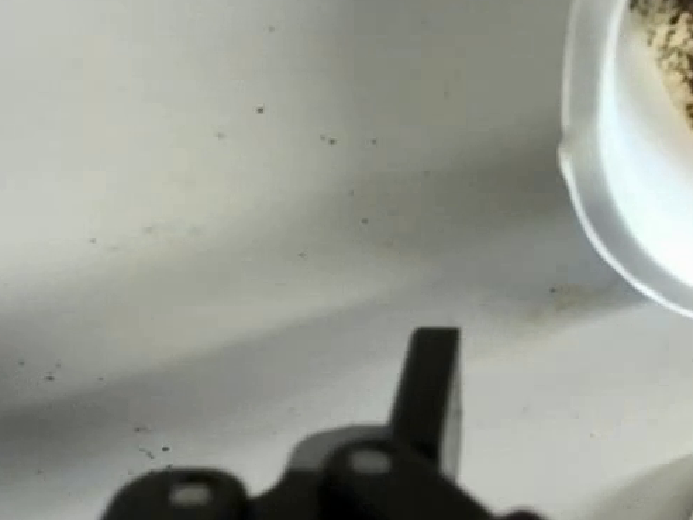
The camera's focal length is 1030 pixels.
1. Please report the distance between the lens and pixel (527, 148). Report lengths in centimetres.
Approx. 24.5 cm
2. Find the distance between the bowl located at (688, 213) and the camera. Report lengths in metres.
Approx. 0.207 m
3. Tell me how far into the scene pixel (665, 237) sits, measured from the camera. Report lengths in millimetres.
Approx. 199 mm
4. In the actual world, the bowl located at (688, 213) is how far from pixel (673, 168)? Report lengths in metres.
Approx. 0.011 m
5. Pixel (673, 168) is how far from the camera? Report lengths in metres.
Approx. 0.212 m
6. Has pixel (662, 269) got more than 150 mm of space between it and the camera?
Yes
